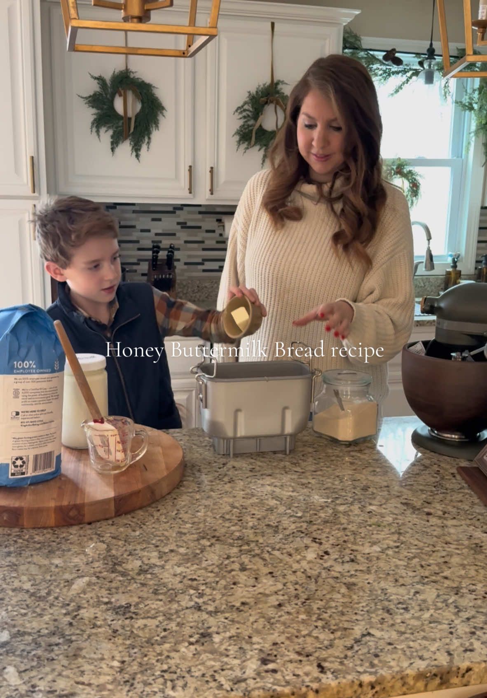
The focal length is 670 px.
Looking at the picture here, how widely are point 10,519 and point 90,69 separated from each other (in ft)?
7.54

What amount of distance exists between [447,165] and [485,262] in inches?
23.7

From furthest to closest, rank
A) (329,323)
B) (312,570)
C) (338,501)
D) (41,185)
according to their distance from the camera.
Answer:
1. (41,185)
2. (329,323)
3. (338,501)
4. (312,570)

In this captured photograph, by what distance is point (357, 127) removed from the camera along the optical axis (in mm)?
1721

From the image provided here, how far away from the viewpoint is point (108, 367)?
64.1 inches

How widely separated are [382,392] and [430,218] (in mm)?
2145

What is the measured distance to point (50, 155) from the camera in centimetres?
282

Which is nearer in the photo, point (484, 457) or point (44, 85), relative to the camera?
point (484, 457)

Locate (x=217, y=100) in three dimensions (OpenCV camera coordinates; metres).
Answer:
(-0.11, -1.08, 2.91)

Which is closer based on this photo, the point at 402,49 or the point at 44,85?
the point at 44,85

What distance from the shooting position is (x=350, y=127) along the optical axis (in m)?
1.70

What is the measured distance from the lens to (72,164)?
2.85 metres

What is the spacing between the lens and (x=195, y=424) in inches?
112

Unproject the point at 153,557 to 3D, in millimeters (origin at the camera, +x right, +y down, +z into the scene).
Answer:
(-123, 285, 913)

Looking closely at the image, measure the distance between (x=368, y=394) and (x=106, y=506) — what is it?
59cm

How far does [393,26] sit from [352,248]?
2142 millimetres

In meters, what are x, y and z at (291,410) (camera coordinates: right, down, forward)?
(0.09, 0.11, 1.25)

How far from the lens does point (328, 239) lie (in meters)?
1.81

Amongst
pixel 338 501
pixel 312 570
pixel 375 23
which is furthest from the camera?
pixel 375 23

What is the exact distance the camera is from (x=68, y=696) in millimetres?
657

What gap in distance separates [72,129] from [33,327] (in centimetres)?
205

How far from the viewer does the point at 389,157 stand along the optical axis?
361 cm
